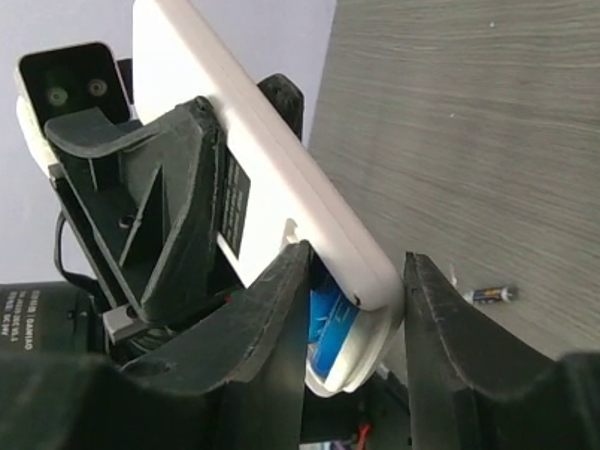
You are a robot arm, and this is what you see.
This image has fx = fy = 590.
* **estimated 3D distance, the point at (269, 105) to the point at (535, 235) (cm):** 25
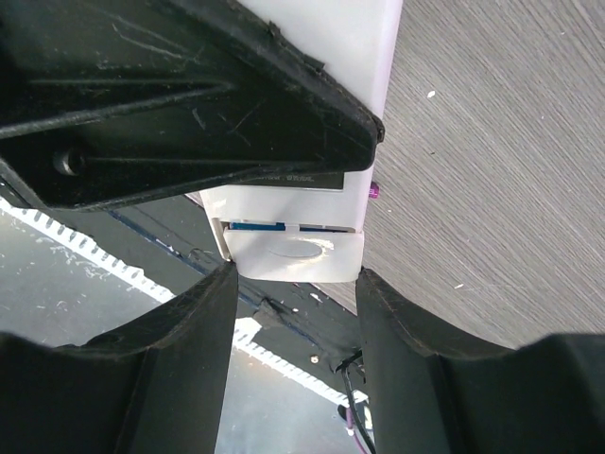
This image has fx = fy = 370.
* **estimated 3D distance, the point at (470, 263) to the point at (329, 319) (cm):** 15
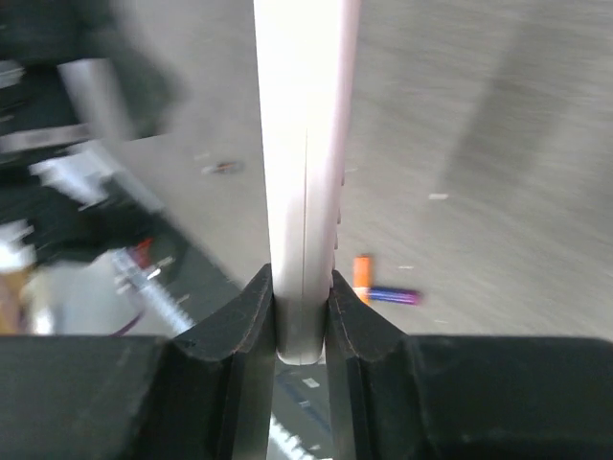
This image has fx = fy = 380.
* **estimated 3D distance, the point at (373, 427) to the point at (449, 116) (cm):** 26
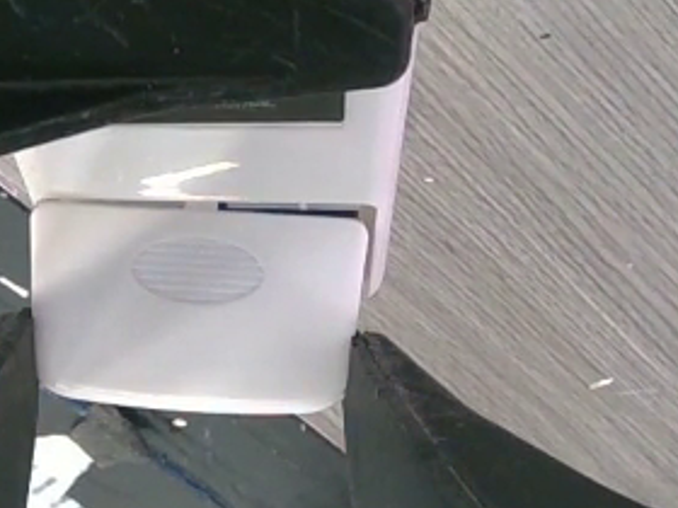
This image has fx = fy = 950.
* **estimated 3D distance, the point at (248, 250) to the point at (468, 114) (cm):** 17
